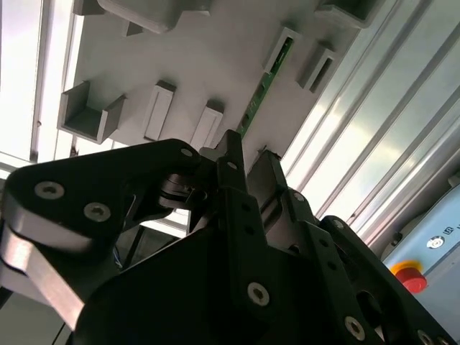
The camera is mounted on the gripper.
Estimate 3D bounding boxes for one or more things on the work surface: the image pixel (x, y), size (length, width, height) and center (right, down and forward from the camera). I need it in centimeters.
gray slotted plastic block: [284, 32], [3.5, 1.4, 2.5], [3.5, -10.0, 22.5] cm
gray slotted plastic block: [315, 75], [3.5, 1.8, 2.6], [7.1, -8.7, 23.3] cm
gray slotted plastic block: [75, 118], [4.2, 3.6, 3.7], [-11.8, -5.3, 24.5] cm

